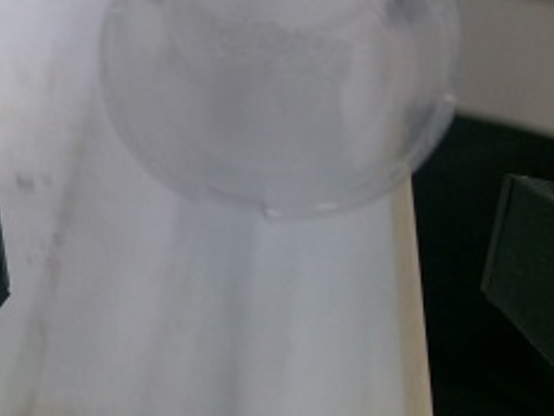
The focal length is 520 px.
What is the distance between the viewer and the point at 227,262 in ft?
0.714

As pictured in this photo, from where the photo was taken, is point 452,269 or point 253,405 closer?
point 253,405

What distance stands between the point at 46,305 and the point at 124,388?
0.045 metres

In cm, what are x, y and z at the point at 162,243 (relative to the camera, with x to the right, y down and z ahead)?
(-4.9, 1.5, 21.5)

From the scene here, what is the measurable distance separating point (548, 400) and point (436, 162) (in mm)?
167

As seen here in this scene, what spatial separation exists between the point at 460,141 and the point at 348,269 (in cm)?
22.8

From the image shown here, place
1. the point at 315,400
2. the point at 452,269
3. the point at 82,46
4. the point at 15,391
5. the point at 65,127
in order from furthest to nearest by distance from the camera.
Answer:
1. the point at 452,269
2. the point at 82,46
3. the point at 65,127
4. the point at 315,400
5. the point at 15,391

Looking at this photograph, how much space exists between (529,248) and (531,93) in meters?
0.870

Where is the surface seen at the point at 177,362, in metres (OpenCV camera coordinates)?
(-0.039, 0.059, 0.197)

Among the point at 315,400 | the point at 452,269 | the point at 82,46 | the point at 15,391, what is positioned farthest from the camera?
the point at 452,269

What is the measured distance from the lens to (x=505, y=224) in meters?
0.103

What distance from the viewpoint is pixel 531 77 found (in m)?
0.883

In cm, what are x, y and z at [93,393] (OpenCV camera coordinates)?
(-6.8, 6.9, 18.6)

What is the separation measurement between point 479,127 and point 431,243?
0.117m

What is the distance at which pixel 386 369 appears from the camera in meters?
0.213

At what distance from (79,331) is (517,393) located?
0.934ft

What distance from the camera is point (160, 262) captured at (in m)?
0.211

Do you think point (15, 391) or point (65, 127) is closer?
point (15, 391)

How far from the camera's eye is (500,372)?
0.359 metres

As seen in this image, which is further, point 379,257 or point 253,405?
point 379,257

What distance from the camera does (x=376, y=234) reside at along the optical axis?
0.237 metres

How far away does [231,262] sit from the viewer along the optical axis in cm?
21.8

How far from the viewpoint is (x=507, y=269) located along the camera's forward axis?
0.102 m
